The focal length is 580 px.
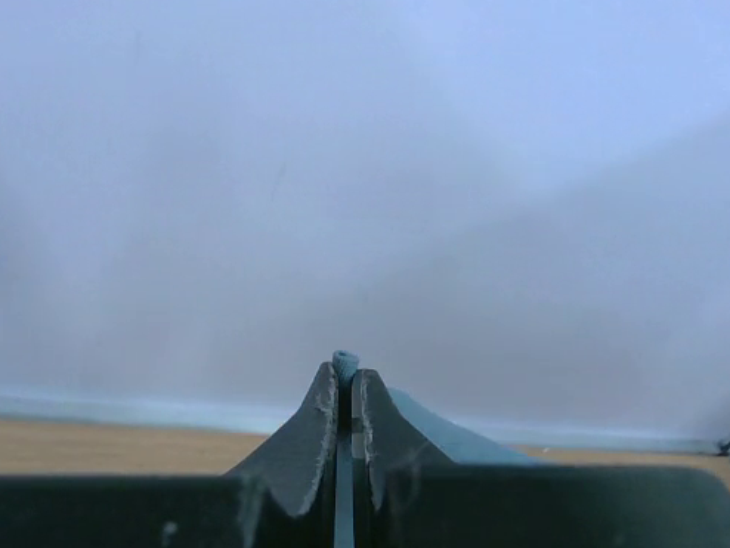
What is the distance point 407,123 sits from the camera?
1.700ft

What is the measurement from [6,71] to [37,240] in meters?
0.171

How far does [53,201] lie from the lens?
540mm

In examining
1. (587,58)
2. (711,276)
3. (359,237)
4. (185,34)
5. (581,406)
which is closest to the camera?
(185,34)

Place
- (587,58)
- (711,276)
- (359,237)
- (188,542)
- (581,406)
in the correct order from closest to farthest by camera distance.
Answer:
(188,542) → (587,58) → (359,237) → (711,276) → (581,406)

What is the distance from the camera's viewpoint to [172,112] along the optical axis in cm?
49.3

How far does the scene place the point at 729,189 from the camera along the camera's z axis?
0.595 m

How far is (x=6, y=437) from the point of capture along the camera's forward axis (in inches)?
26.85

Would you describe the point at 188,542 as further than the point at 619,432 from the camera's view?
No

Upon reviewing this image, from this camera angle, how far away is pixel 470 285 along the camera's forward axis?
65.8 cm

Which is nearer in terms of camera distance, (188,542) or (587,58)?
(188,542)

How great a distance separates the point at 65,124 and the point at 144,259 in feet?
0.501

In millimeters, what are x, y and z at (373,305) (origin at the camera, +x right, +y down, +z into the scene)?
(9, 36, 665)

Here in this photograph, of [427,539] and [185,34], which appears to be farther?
[185,34]

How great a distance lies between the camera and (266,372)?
2.402ft

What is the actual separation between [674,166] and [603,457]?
0.496 m

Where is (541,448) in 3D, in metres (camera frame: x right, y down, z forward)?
(0.265, 0.262, 0.855)

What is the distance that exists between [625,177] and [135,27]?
1.506 feet

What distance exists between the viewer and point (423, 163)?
54.6cm

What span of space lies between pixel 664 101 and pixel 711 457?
0.678m

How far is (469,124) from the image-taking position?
523mm

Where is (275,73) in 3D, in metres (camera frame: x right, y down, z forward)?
(-0.073, -0.162, 0.478)

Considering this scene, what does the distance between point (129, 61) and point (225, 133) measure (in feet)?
0.301
